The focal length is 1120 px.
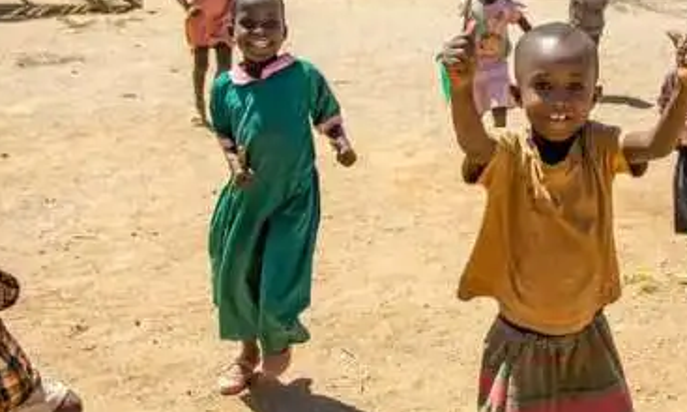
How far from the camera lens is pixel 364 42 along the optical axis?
1392cm

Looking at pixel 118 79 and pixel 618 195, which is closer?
pixel 618 195

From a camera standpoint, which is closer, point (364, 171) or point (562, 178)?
point (562, 178)

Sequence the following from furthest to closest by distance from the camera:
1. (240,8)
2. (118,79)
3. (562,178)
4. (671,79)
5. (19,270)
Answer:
(118,79)
(19,270)
(671,79)
(240,8)
(562,178)

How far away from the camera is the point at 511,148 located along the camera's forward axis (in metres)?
2.97

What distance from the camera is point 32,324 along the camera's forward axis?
5563mm

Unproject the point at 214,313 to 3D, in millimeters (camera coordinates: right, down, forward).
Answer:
(-626, 529, 5650)

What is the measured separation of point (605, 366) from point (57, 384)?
1.63 m

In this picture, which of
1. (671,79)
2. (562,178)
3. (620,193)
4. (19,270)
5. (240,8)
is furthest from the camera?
(620,193)

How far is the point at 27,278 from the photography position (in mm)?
6169

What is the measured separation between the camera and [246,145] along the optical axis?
169 inches

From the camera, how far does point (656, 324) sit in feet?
17.2

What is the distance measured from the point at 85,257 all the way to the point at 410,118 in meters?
3.88

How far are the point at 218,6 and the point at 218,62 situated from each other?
0.63 m

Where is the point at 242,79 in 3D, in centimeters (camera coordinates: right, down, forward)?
(-37, -47, 428)

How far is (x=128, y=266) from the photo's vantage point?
630 centimetres

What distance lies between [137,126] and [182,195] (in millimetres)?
2080

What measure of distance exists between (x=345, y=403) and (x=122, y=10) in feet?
42.5

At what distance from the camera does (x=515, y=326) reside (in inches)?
120

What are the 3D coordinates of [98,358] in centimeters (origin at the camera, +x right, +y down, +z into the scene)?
(-108, 68, 519)

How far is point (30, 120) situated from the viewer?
975 cm

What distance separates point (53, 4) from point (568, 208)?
621 inches

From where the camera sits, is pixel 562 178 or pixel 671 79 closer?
pixel 562 178
